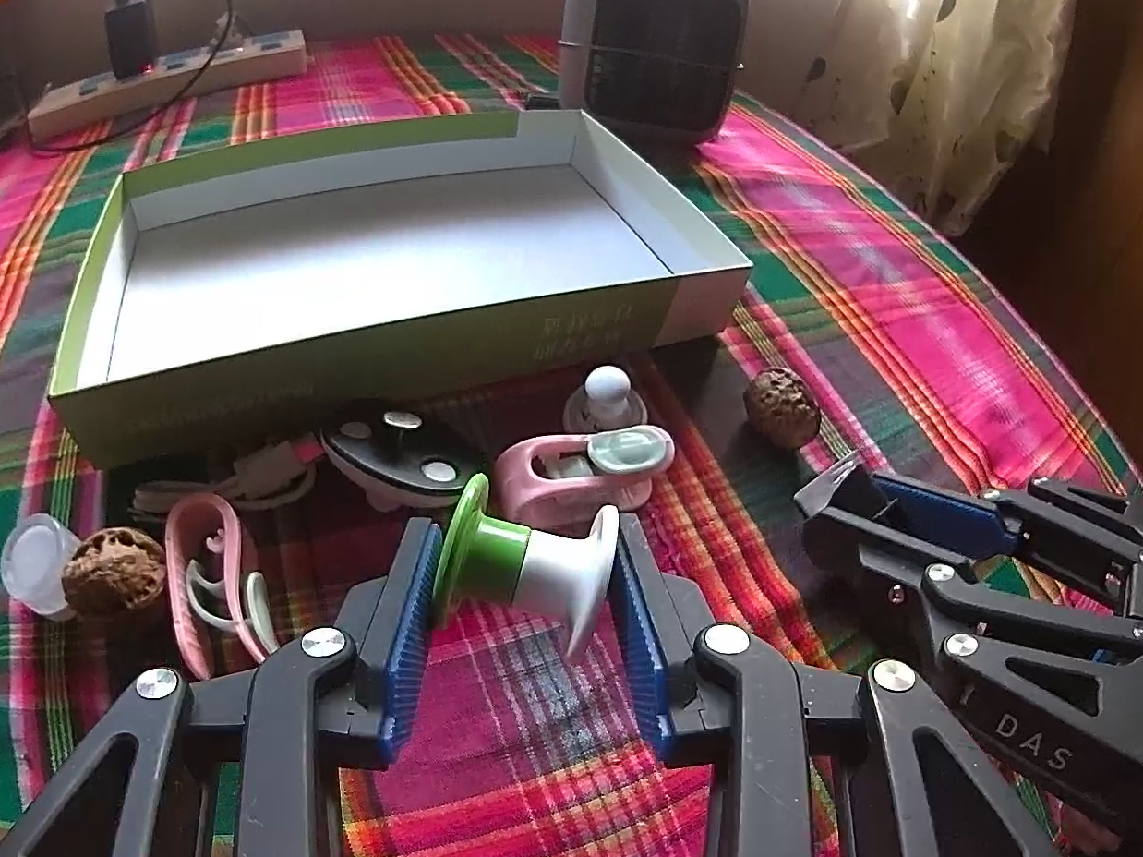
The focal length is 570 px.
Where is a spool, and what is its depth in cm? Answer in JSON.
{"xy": [555, 577], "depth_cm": 10.2}
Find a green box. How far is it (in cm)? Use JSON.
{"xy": [252, 286], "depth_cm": 21.1}
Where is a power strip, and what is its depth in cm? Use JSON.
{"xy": [268, 56], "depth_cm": 37.3}
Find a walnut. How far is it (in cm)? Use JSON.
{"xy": [780, 403], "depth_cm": 17.6}
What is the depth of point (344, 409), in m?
0.16
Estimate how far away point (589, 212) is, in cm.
27.4
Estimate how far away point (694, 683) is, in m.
0.07
